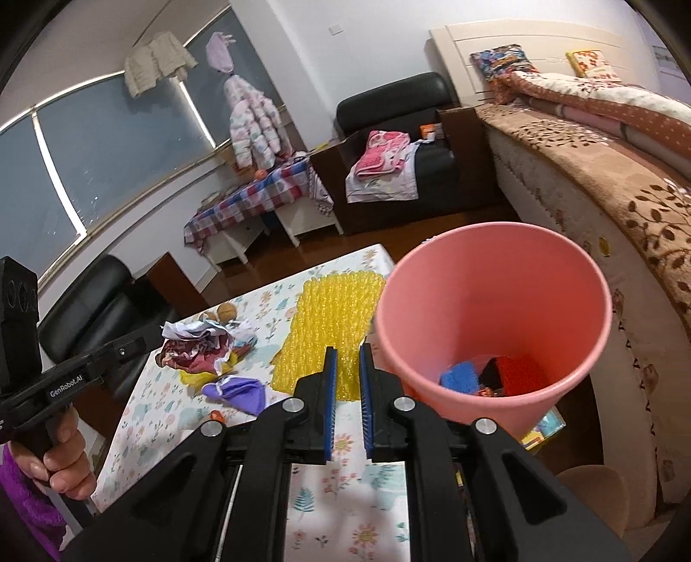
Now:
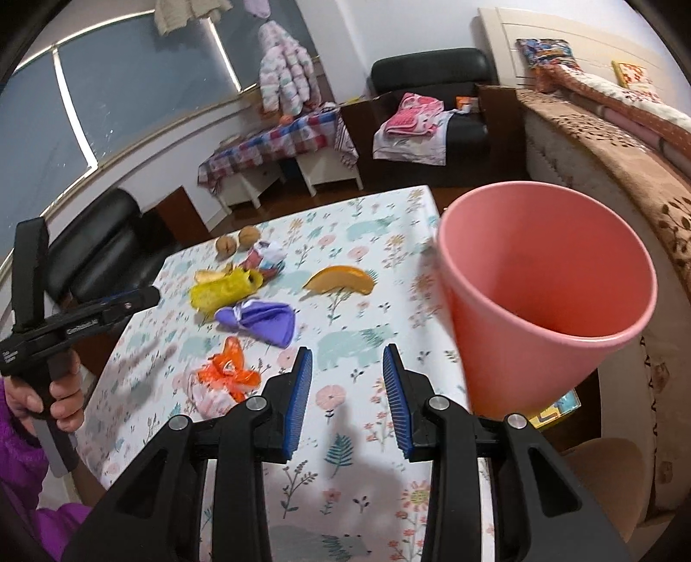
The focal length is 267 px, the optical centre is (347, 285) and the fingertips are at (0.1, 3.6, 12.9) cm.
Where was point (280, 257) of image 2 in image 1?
[250, 335]
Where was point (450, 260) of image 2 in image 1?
[386, 339]
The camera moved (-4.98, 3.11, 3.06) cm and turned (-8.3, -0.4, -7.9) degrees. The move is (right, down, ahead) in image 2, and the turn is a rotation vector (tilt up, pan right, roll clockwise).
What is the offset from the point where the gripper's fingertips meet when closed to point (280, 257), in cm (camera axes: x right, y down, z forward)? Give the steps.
Same point in image 1: (250, 335)
Lens distortion: too large to triangulate
Depth: about 29.3 cm
Right of the camera: about -7.5 cm
Down from the camera: about -3.1 cm
Offset = (right, down, depth) - fingertips = (-7.5, -3.1, 29.3) - (0.1, 3.6, 12.9) = (-7.6, -6.7, 16.4) cm
Between the fingers? no
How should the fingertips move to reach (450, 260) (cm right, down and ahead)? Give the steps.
Same point in image 1: (386, 339)
Lens distortion: too large to triangulate
Depth: about 18.8 cm
Right of the camera: about 7.7 cm
Down from the camera: about -1.8 cm
Offset = (right, down, depth) - fingertips = (7.7, -1.8, 18.8) - (0.1, 3.6, 12.9) = (7.6, -5.4, 5.9) cm
Between the fingers? no
